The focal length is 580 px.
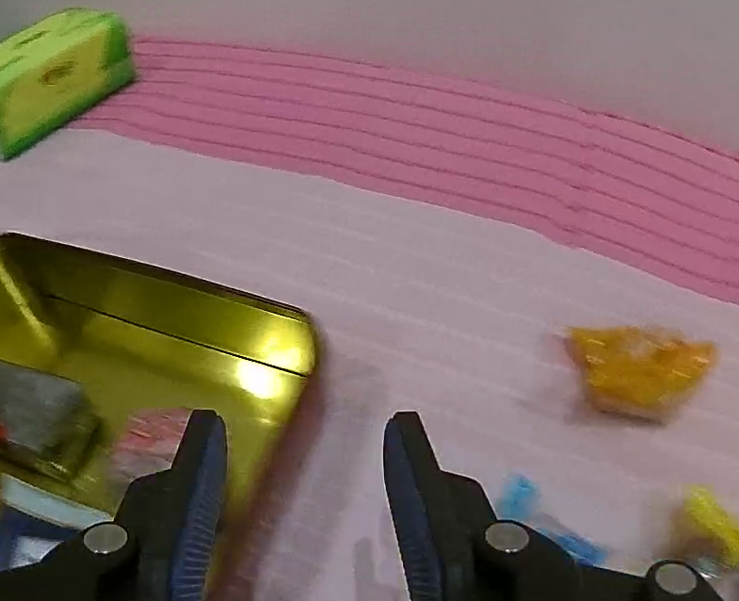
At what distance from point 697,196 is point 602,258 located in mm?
97

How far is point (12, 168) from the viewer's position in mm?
350

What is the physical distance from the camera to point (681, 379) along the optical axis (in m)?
0.203

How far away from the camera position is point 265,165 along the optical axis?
0.339 metres

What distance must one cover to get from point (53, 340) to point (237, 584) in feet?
0.489

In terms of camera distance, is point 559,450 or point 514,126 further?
point 514,126

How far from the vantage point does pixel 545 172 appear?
1.075 feet

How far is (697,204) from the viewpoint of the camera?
1.017ft

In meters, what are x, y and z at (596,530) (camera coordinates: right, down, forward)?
(0.087, 0.086, 0.195)

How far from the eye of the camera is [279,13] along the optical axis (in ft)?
1.359

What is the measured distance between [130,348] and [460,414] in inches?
5.85

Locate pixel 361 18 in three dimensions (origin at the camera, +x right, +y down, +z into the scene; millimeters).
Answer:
(-2, -207, 393)

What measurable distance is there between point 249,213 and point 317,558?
0.189m

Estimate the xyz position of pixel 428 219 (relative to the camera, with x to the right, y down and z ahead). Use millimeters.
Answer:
(32, -43, 305)

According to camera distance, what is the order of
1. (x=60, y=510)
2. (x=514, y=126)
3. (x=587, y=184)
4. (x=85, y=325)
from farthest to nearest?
1. (x=514, y=126)
2. (x=587, y=184)
3. (x=85, y=325)
4. (x=60, y=510)

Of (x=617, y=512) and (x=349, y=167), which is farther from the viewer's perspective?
(x=349, y=167)

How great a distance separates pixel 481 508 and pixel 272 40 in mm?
433

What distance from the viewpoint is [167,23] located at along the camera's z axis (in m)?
0.458

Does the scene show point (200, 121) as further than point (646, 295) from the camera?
Yes

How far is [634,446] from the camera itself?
217 millimetres

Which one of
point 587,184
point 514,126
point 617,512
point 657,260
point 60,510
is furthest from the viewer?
point 514,126

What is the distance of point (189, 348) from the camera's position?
0.249m

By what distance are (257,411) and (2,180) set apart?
27.0cm
